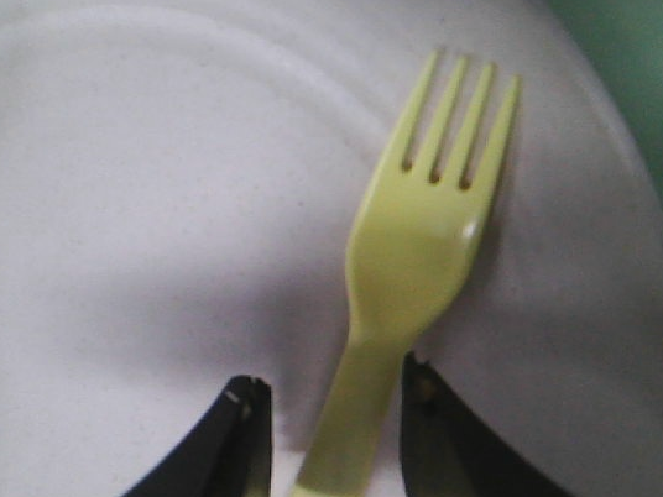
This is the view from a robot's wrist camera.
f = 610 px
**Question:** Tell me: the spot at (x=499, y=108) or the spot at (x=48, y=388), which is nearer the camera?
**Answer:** The spot at (x=499, y=108).

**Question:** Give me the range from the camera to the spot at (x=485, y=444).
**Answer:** 3.3 inches.

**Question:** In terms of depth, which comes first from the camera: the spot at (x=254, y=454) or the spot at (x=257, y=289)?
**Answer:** The spot at (x=254, y=454).

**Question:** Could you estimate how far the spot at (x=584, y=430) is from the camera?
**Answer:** 5.1 inches.

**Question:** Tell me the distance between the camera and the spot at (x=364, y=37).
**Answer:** 4.9 inches.

